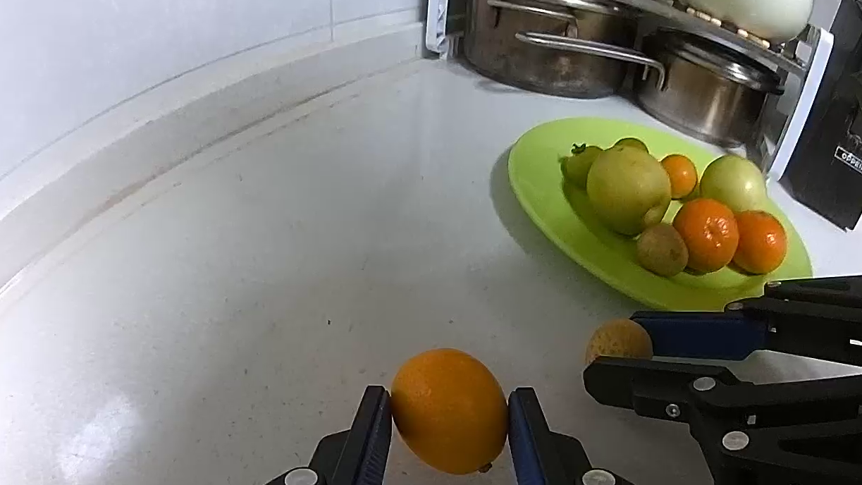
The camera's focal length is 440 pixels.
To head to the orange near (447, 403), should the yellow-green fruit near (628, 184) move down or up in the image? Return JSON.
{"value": "down"}

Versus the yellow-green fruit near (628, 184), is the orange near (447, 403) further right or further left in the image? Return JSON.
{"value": "left"}

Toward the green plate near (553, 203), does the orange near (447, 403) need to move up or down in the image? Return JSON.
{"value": "up"}

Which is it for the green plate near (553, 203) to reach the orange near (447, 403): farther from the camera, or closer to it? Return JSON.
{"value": "closer"}

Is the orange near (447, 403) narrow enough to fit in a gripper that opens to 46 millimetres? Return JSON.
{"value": true}

